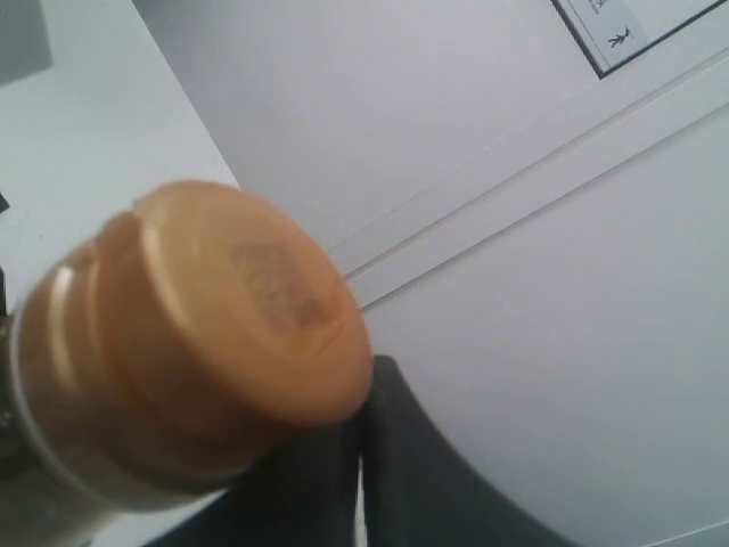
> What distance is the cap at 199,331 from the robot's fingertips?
59 mm
